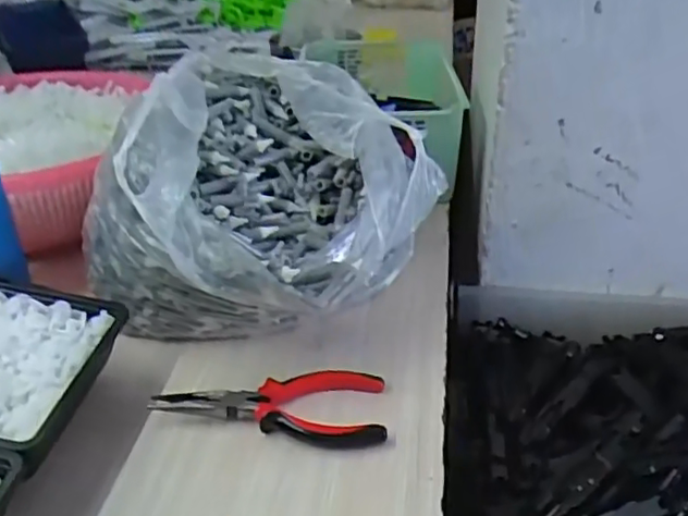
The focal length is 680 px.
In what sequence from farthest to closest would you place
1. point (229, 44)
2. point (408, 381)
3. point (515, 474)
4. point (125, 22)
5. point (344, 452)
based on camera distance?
point (125, 22) > point (229, 44) > point (515, 474) > point (408, 381) > point (344, 452)

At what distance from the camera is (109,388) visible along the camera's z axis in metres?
0.518

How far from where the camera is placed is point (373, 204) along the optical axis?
51.9cm

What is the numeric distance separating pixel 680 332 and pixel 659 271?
0.210ft

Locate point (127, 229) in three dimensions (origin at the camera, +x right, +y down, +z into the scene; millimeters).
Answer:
(-154, -21, 488)

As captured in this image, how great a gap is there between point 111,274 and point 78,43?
705mm

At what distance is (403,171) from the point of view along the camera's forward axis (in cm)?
54.3

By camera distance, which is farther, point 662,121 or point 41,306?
point 662,121

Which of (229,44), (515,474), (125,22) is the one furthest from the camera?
(125,22)

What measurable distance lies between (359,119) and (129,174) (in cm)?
19.1

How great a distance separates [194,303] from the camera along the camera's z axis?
0.503 m

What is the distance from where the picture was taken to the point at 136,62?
3.994ft

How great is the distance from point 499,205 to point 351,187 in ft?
0.676

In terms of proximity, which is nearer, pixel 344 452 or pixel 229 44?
pixel 344 452

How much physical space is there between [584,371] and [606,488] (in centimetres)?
13.0

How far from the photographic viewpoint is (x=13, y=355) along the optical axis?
45.8 cm

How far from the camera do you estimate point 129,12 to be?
1.458 m

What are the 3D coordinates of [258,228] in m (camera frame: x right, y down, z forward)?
(-0.063, -0.022, 0.506)

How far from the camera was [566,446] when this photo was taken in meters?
0.612

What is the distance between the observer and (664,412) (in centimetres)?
59.4

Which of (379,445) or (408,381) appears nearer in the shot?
(379,445)

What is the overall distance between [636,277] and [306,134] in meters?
0.378

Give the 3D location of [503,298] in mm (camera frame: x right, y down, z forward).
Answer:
(170, 43, 727)
